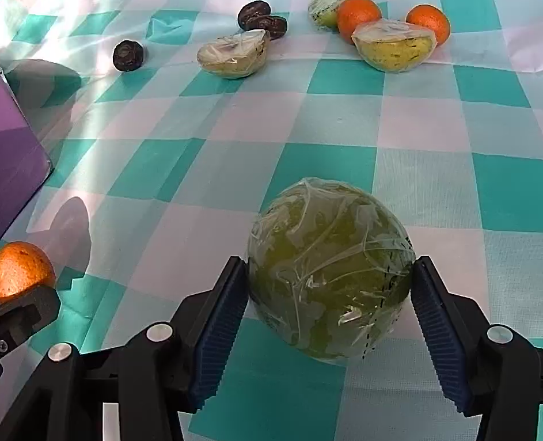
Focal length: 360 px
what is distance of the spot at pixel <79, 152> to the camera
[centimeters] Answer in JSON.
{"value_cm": 26.5}
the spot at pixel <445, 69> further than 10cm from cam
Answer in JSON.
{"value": true}
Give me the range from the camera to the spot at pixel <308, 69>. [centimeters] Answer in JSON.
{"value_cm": 26.6}
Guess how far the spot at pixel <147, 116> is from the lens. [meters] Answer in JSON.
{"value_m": 0.272}
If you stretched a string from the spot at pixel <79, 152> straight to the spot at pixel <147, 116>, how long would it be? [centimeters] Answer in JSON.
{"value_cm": 6.7}
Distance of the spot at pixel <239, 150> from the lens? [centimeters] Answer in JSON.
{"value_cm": 21.9}
